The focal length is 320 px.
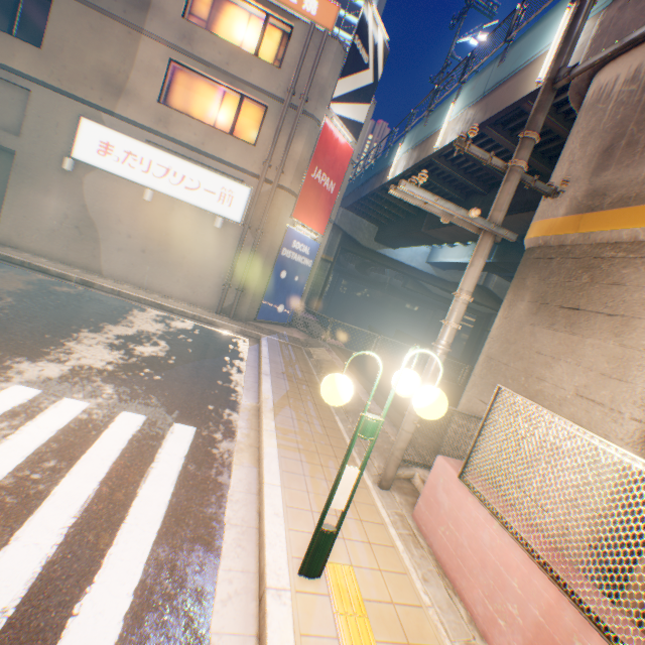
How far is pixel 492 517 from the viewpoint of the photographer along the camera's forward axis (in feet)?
11.0

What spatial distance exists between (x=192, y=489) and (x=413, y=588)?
2678mm

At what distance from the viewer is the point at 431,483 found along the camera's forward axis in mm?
4324

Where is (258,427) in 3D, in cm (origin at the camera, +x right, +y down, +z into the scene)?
(-116, 190, 583)

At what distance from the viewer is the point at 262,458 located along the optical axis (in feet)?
15.5

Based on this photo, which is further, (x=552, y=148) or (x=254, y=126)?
(x=254, y=126)

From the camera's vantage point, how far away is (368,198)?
22.5 metres

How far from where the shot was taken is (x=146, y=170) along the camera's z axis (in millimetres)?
11969

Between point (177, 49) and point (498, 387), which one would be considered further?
point (177, 49)

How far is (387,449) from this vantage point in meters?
6.01

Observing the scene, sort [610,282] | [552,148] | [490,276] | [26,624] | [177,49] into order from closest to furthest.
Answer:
[26,624]
[610,282]
[552,148]
[177,49]
[490,276]

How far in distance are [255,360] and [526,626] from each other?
8.03 meters

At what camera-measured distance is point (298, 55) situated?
12.4 m

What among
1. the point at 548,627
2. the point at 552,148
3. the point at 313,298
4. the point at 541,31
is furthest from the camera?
the point at 313,298

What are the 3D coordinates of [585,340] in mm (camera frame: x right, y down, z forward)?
(3692, 248, 4535)

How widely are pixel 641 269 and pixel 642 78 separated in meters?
3.23

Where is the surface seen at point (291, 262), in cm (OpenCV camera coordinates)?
(-142, -277, 1488)

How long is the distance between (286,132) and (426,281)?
22.5 meters

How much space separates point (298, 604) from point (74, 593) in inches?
69.0

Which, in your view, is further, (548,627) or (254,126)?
(254,126)

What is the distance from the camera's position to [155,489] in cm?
369

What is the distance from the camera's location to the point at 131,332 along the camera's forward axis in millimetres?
8305

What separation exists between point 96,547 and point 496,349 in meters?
6.28
